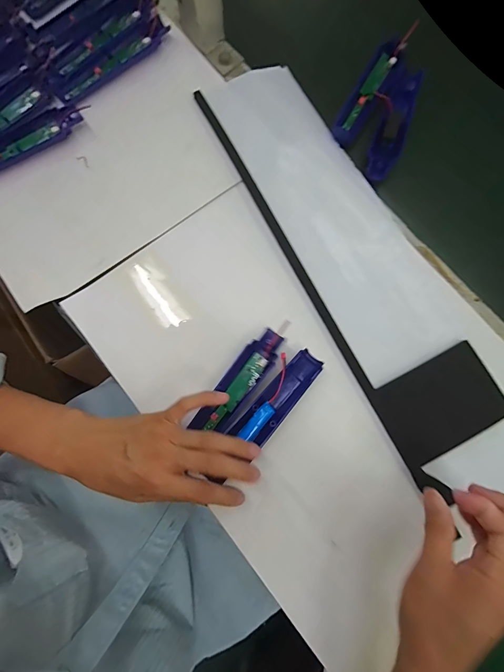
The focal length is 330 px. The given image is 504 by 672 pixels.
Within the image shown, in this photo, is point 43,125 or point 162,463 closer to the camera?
point 162,463

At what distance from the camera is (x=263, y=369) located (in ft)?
1.17

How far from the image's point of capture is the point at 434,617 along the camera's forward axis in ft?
0.77

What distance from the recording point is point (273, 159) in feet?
1.41

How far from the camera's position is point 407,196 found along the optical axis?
512 millimetres

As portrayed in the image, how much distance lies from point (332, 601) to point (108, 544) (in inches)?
9.61

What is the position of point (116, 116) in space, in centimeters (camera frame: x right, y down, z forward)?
(-17.4, -28.0, 42.3)

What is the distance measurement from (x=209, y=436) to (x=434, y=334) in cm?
27.4

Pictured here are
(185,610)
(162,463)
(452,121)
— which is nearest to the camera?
(162,463)

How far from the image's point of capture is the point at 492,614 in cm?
22.2

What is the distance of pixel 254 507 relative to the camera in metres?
0.35

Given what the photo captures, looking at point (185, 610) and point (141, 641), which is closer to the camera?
point (141, 641)

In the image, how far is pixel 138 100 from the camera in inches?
16.92

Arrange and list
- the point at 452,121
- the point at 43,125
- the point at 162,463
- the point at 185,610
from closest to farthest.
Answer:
1. the point at 162,463
2. the point at 185,610
3. the point at 43,125
4. the point at 452,121

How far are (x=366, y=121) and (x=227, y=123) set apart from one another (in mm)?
186

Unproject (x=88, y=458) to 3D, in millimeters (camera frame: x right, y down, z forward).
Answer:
(-143, 107, 288)

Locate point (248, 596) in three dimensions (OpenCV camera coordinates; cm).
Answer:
(-0.6, 37.1, 47.1)

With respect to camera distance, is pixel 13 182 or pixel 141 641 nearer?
pixel 141 641

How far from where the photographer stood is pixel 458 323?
1.248 ft

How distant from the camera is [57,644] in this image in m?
0.24

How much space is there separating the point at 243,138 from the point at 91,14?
282mm

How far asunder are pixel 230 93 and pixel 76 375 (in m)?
0.60

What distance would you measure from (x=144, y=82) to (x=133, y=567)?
1.933ft
